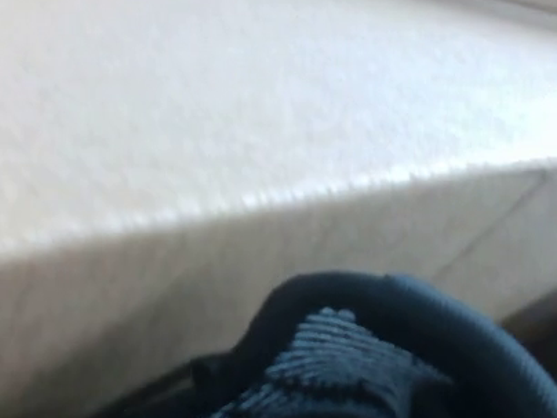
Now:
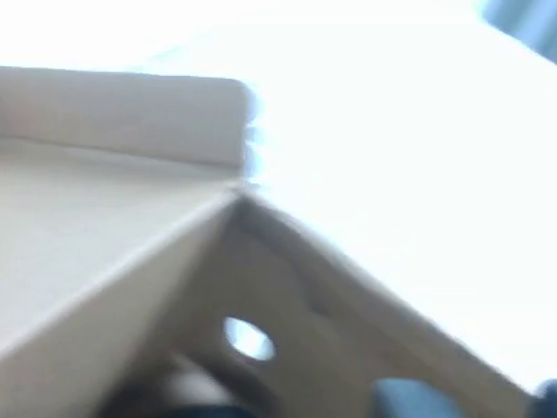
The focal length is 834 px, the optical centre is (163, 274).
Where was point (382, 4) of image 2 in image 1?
out of view
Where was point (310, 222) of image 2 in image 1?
out of view
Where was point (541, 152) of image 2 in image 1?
out of view
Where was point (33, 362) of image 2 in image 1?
[519, 216]
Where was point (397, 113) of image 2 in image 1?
out of view
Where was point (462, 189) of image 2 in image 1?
out of view
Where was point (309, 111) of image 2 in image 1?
out of view
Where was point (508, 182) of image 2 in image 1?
out of view
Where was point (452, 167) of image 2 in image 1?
out of view
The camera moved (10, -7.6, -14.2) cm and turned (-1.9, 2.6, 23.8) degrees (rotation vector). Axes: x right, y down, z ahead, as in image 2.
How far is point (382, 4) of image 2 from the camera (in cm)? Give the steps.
In image 1: out of view, so can't triangulate
Estimated depth ≈ 72.3 cm
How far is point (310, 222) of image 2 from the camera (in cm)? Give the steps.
In image 1: out of view, so can't triangulate
Estimated depth ≈ 35.2 cm
